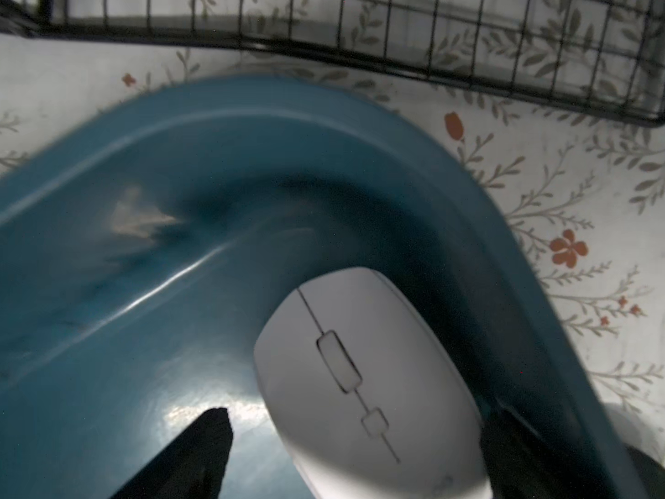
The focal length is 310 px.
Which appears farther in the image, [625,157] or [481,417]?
[625,157]

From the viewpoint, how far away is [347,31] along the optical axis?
105mm

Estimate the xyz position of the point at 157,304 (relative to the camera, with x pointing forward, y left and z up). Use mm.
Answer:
(117, 62, -19)

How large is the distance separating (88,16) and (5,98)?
0.127ft

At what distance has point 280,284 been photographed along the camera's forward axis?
0.377 ft

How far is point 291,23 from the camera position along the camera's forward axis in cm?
10.6

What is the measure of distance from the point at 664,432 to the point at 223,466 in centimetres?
17.9

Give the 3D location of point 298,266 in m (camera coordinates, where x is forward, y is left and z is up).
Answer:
(0.114, 0.012, -0.006)

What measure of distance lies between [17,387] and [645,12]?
0.260m

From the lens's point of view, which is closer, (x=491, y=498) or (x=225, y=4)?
(x=491, y=498)

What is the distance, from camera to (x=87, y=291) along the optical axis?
111 mm

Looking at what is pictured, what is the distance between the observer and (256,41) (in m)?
0.107

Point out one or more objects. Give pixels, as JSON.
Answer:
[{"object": "white mouse", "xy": [375, 380]}]

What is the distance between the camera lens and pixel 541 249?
113 millimetres

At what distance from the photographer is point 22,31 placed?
0.109m

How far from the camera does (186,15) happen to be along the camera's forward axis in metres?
0.107

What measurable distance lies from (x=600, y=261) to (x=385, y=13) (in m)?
0.120
